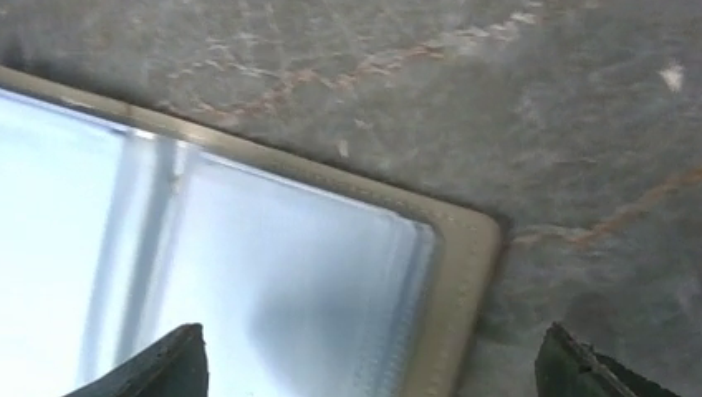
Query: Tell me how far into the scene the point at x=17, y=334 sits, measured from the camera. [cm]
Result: 18.7
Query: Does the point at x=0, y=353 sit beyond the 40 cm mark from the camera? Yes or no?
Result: no
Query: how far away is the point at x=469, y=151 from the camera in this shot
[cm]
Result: 15.8
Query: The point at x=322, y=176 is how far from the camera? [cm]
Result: 17.2
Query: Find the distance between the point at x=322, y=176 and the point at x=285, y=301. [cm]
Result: 3.2
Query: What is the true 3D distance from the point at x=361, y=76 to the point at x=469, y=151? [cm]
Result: 3.1
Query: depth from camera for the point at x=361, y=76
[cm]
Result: 16.8
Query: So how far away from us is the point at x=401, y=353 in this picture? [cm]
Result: 16.3
